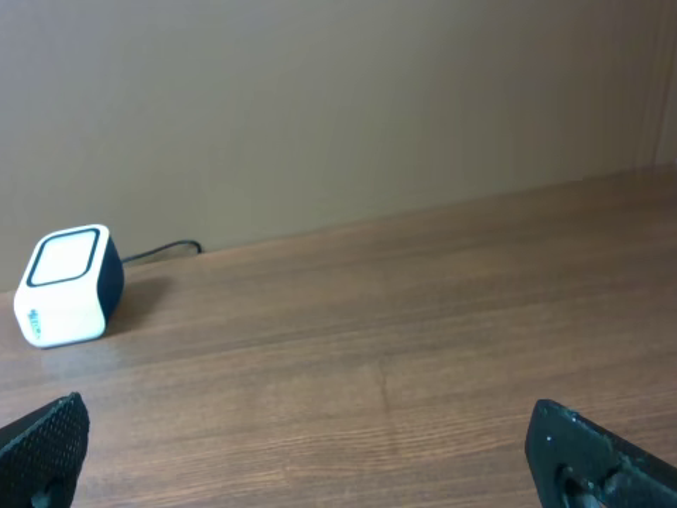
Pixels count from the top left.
* **closer to viewer the spot at pixel (59, 110) vs the spot at pixel (272, 339):** The spot at pixel (272, 339).
* **closest between the spot at pixel (619, 38) and the spot at pixel (50, 291):** The spot at pixel (50, 291).
* **the spot at pixel (322, 349) camera range:** 407 mm.
* **range to the spot at pixel (514, 210):** 606 mm.
* **the spot at pixel (673, 251) camera range:** 471 mm.
* **straight-line distance the spot at pixel (322, 349) to the spot at pixel (673, 251):** 361 mm.
